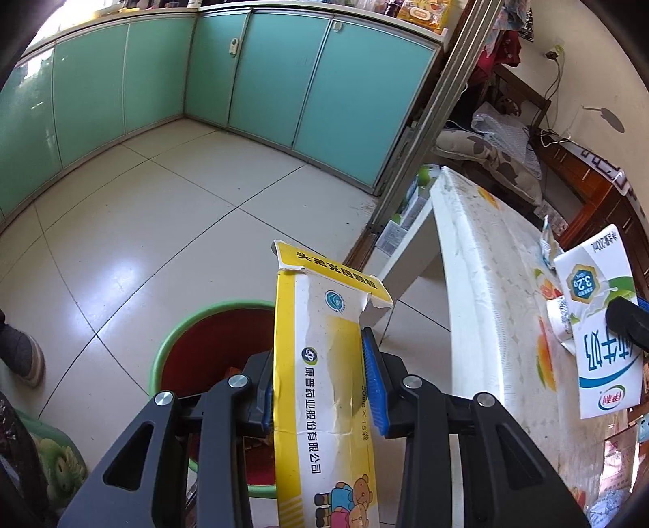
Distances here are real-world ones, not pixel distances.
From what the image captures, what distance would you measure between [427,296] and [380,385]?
75.5 centimetres

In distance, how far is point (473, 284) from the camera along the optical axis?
6.79 inches

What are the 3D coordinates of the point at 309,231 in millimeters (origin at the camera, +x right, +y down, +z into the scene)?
(-50, -136, 799)

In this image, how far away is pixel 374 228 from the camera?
0.87 metres

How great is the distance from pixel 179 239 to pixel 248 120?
0.77 m

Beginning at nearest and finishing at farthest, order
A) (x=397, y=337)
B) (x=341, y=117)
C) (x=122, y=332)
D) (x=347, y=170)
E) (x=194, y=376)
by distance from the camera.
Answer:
(x=194, y=376)
(x=122, y=332)
(x=397, y=337)
(x=341, y=117)
(x=347, y=170)

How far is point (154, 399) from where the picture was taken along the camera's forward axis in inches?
2.37

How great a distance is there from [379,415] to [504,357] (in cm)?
10.5

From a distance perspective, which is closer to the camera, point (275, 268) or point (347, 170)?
point (275, 268)

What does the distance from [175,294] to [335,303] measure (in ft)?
1.86

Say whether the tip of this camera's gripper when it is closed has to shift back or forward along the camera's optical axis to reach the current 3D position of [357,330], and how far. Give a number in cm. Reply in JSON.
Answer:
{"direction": "back", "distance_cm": 2.3}

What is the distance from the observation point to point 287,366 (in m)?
0.08

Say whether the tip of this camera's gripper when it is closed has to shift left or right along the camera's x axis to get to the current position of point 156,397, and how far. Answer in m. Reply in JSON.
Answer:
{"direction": "left", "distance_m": 0.055}

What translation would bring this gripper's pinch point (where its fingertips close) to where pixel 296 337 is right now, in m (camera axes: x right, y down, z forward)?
(-0.010, -0.011, -0.040)

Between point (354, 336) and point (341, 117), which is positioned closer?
point (354, 336)

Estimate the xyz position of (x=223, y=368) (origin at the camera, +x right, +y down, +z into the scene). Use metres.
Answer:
(-0.175, 0.164, 0.385)

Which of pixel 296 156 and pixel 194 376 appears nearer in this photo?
pixel 194 376

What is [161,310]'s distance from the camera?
49.8 centimetres

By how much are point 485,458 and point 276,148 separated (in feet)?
4.13

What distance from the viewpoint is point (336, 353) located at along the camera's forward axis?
9.3 centimetres

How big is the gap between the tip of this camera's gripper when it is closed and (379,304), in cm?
3.5

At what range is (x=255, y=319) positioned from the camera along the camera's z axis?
13.05 inches

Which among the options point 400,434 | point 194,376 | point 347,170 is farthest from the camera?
point 347,170

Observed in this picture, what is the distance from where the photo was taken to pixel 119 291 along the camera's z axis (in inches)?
18.90

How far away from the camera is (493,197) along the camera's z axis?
0.29m

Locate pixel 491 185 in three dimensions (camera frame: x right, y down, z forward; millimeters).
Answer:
(886, -468, 1055)

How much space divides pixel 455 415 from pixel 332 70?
107.2 centimetres
